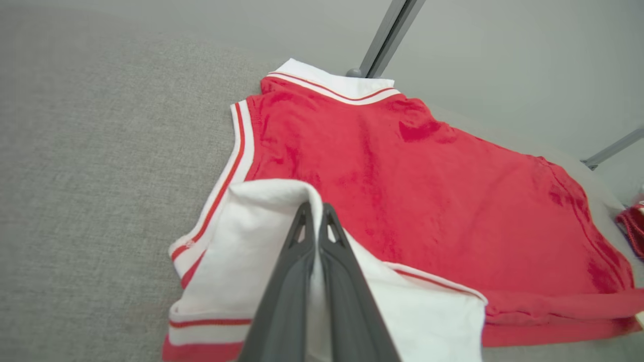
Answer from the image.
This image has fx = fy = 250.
The image puts the surface at (438, 198) at a depth of 24 cm.
Along the camera's viewing axis, the surface at (420, 225) is 21 cm out.
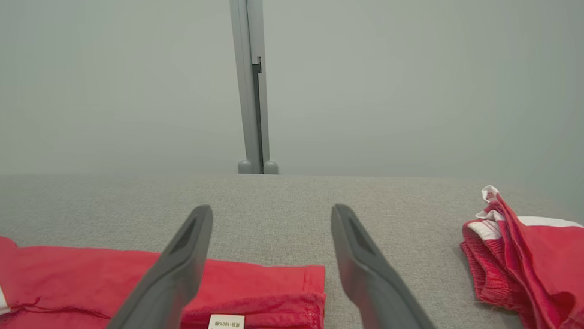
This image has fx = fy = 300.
The image puts the surface at (91, 201) at a depth of 39 cm.
Along the camera's viewing axis, the surface at (169, 304) is 6 cm out.
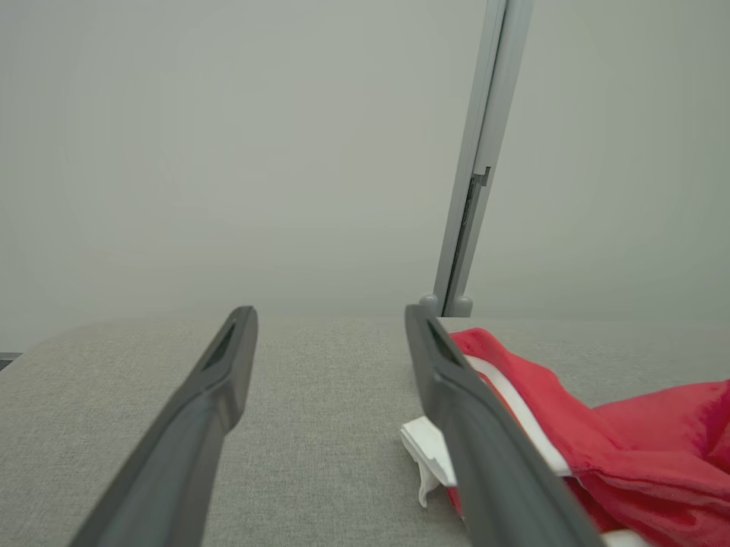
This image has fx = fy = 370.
The image puts the surface at (176, 131) at a depth of 62 cm.
Along the camera's viewing axis, the surface at (122, 89) is 58 cm out.
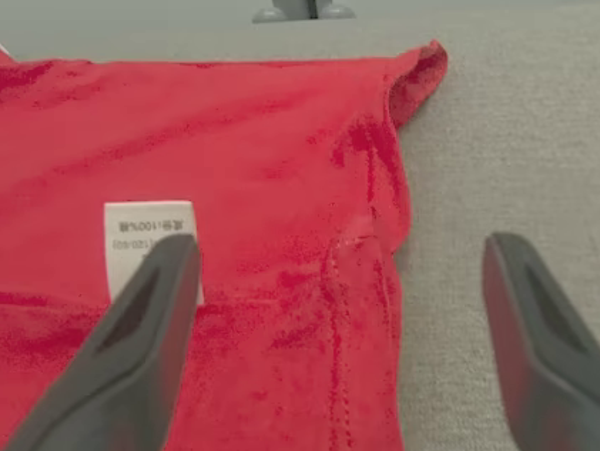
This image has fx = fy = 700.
The image puts the surface at (210, 117) at a depth of 31 cm.
Along the camera's viewing axis, the surface at (70, 223) is 26 cm out.
